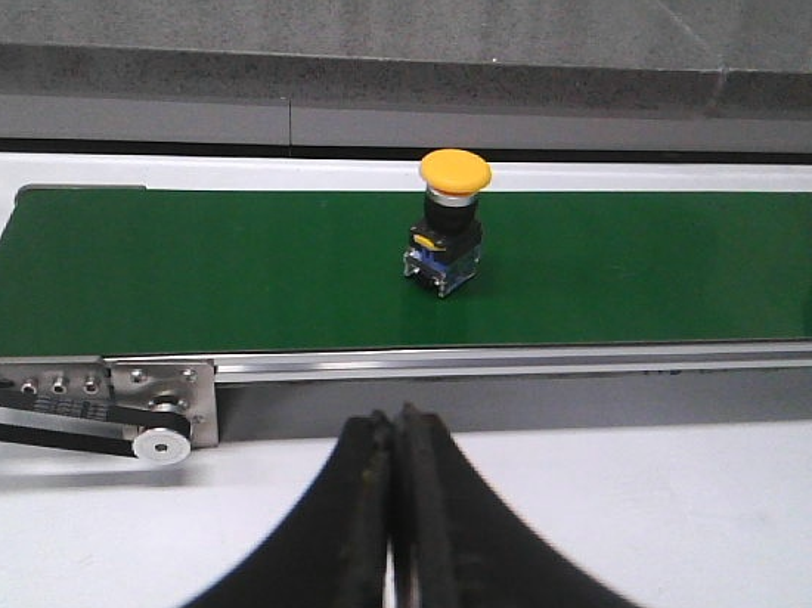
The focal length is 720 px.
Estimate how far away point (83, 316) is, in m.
0.378
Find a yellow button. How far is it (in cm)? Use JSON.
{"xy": [461, 173], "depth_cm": 37.7}
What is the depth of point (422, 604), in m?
0.074
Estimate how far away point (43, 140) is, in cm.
62.1
